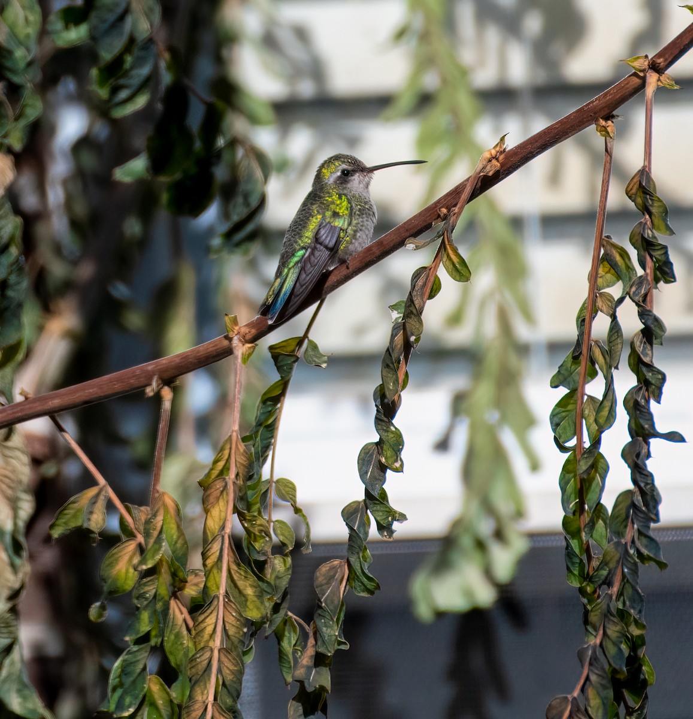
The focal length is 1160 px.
the green leaf at (x=330, y=604) distance from lens - 327 millimetres
the thin hanging stem at (x=586, y=334) long side - 122 millimetres
